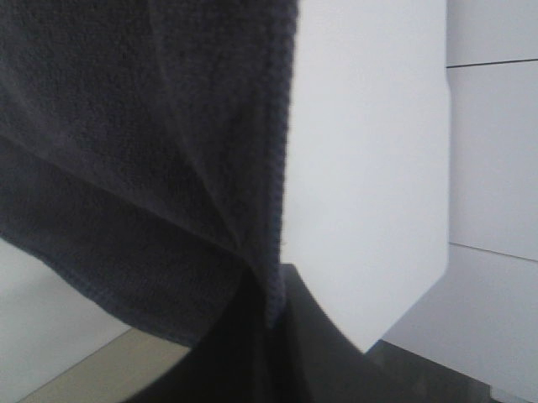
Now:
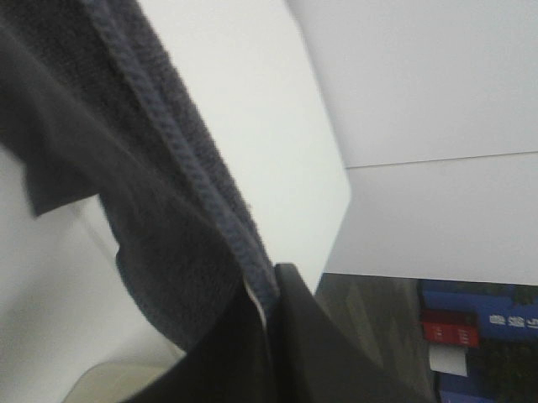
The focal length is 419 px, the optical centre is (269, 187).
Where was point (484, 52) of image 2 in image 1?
out of view
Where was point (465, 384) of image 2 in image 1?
out of view
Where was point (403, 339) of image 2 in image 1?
out of view
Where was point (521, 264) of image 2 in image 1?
out of view
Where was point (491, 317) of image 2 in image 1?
out of view
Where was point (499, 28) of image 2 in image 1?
out of view
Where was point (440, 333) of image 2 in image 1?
out of view
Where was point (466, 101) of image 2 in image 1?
out of view
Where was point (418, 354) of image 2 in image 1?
out of view
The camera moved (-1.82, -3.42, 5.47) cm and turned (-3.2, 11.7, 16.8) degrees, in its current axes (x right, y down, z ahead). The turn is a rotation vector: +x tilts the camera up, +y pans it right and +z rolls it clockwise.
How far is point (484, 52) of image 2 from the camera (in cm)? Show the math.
In image 1: out of view, so can't triangulate
Depth by eye ≈ 64.5 cm
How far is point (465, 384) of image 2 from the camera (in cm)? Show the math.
In image 1: out of view, so can't triangulate
Depth by eye ≈ 311.0 cm
